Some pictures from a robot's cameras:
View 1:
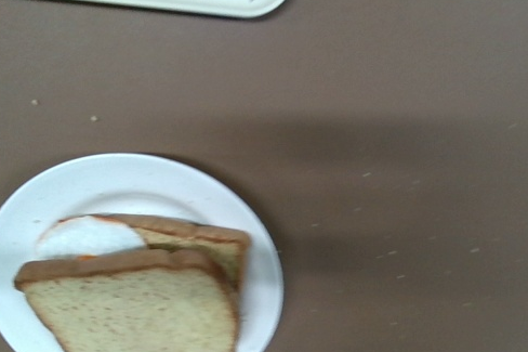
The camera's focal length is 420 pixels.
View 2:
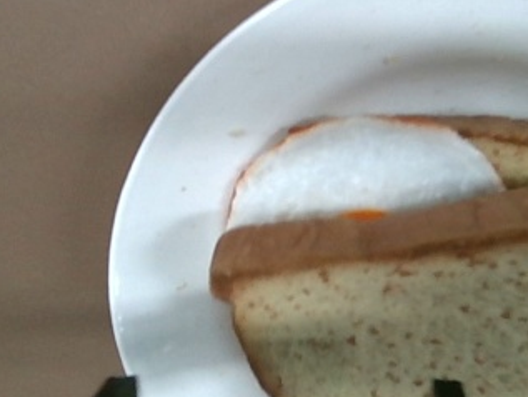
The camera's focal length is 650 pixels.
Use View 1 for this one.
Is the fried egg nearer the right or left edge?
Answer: left
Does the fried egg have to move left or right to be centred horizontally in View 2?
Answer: left
